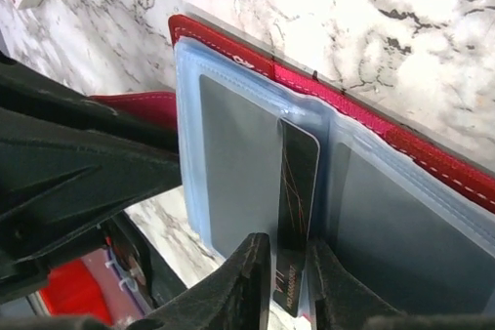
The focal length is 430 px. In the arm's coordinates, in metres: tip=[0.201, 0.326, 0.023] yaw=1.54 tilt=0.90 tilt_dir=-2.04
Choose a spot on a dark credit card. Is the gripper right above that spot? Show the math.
Dark credit card: pixel (295, 196)
Going straight down, the gripper lands at: (288, 242)
Error right in the picture ≈ 0.006 m
Error up in the picture ≈ 0.022 m
Picture right, in the arm's axes = (cos(yaw), sin(yaw)) = (cos(1.54), sin(1.54)) = (0.031, 1.000)
Picture up, in the arm's axes = (-sin(yaw), cos(yaw)) = (-1.000, 0.031)
Move = error right × picture right + error up × picture up = 0.006 × (0.031, 1.000) + 0.022 × (-1.000, 0.031) = (-0.022, 0.007) m
Target = tip + move = (0.201, 0.326) + (-0.022, 0.007) = (0.179, 0.333) m
Distance to move = √((-0.022)² + 0.007²) = 0.023 m
Lined up (within 0.02 m)? 0.023 ≥ 0.02, so no
